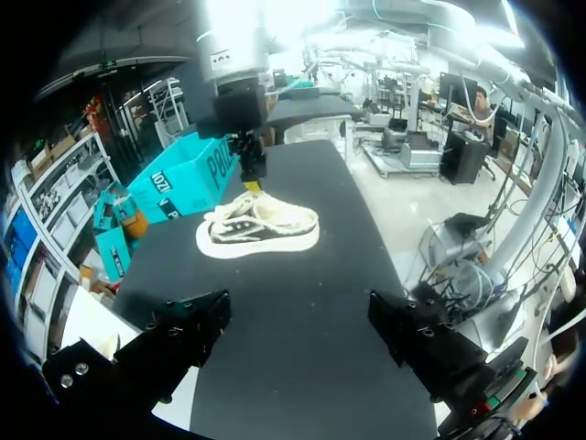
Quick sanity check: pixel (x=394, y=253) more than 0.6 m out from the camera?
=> Yes.
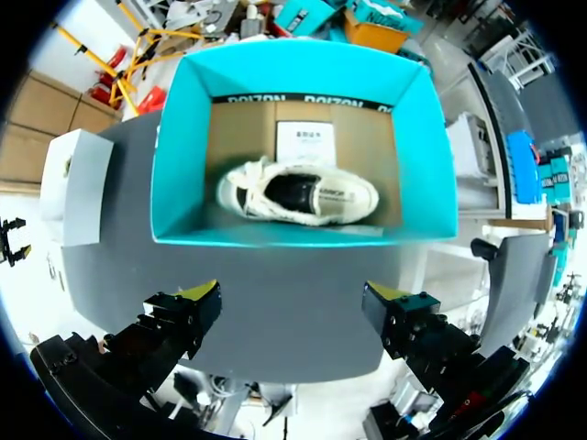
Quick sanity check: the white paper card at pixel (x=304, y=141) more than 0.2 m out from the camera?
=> Yes.
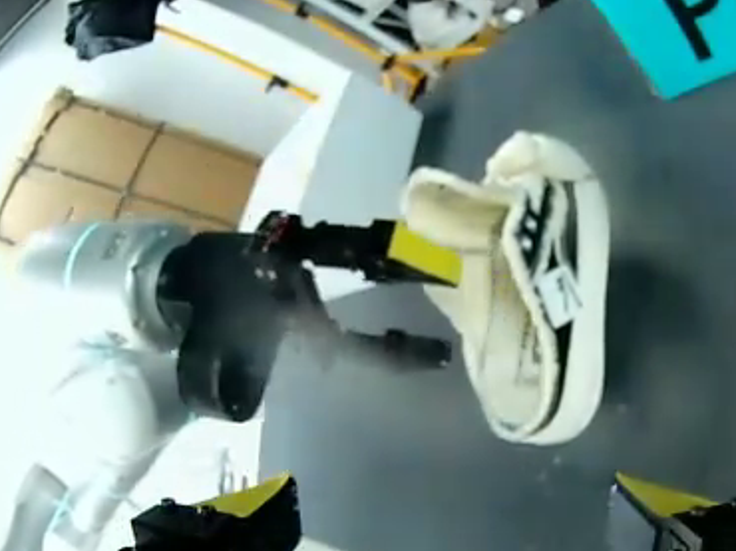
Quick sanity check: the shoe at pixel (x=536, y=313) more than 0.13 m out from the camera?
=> Yes.
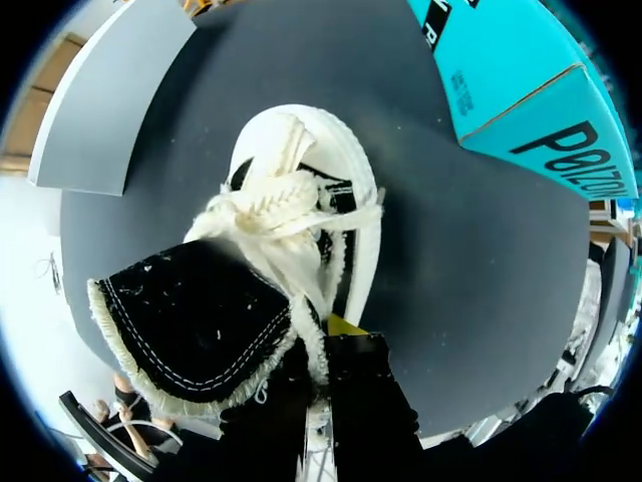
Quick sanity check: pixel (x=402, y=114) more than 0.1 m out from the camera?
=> Yes.
